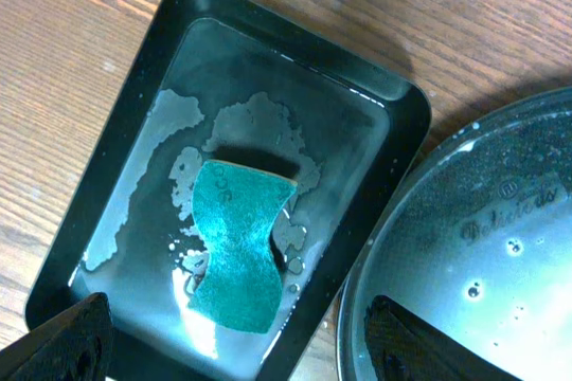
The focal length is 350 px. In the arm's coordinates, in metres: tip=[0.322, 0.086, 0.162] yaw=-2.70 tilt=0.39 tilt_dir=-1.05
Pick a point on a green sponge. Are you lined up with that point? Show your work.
Green sponge: at (242, 195)
Going straight down, the gripper lands at: (244, 226)
Error right in the image ~ -0.001 m
Error up in the image ~ 0.021 m
Image right, in the arm's axes = (cos(yaw), sin(yaw)) = (cos(-2.70), sin(-2.70)) = (-0.904, -0.427)
Image up, in the arm's axes = (-sin(yaw), cos(yaw)) = (0.427, -0.904)
Move = error right * image right + error up * image up = -0.001 * (-0.904, -0.427) + 0.021 * (0.427, -0.904) = (0.010, -0.019) m
Goal = tip + move = (0.322, 0.086) + (0.010, -0.019) = (0.332, 0.067) m
Distance to move = sqrt(0.010**2 + (-0.019)**2) = 0.021 m
Lined up (within 0.02 m)? 0.021 >= 0.02, so no
